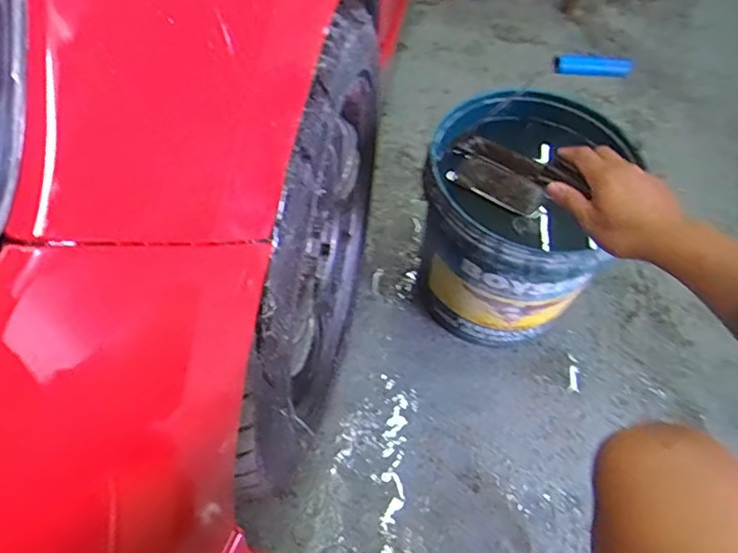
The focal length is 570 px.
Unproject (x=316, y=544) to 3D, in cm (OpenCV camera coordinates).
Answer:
(-7.6, 38.7, 82.6)

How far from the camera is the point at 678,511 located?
0.499 metres

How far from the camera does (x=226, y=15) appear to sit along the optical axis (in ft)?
0.952

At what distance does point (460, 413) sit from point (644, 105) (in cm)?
89.4

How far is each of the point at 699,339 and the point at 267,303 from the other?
880 mm

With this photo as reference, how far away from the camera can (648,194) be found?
0.561m

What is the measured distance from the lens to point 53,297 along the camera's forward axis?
0.432 m

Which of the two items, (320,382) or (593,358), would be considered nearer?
(320,382)

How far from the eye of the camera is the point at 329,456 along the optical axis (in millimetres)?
890

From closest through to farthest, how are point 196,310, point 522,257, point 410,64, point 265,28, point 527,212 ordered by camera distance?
point 265,28, point 196,310, point 522,257, point 527,212, point 410,64

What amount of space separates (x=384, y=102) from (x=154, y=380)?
38.00 inches

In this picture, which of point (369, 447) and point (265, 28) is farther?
point (369, 447)

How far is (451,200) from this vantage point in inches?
29.43

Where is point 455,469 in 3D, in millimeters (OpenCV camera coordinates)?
(135, 299, 887)

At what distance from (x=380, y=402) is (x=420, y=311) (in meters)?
0.183

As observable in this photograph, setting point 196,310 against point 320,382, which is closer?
point 196,310

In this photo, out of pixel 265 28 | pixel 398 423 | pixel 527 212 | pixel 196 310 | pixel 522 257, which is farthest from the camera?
pixel 398 423

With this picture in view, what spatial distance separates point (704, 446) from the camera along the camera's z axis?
20.81 inches

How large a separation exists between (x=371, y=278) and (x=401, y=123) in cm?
45.4

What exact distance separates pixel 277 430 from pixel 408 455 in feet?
1.324

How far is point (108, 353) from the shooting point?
469 millimetres

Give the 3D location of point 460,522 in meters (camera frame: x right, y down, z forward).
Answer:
(0.136, 0.364, 0.848)

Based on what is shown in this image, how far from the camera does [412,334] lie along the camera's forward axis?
3.303 feet
